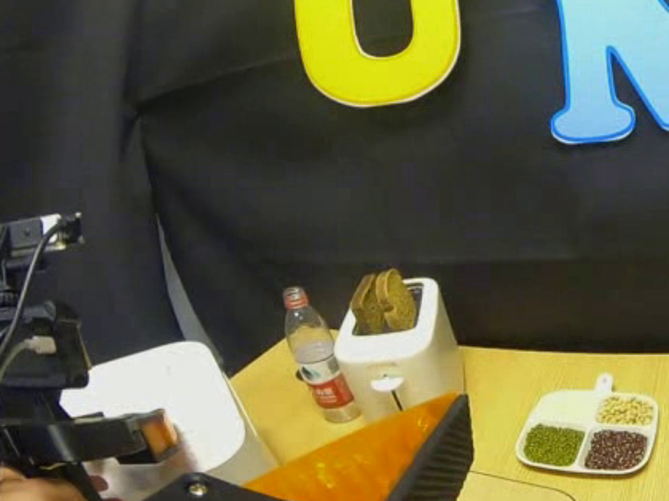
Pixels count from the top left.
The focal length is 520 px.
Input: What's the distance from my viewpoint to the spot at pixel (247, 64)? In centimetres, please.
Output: It's 84 cm away.
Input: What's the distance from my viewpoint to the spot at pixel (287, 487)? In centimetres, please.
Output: It's 11 cm away.
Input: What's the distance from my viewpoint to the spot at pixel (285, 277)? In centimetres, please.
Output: It's 96 cm away.
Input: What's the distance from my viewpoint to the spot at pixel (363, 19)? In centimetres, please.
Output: It's 70 cm away.
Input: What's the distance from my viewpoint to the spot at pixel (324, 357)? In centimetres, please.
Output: It's 66 cm away.
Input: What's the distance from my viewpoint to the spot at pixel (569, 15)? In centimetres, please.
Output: It's 52 cm away.
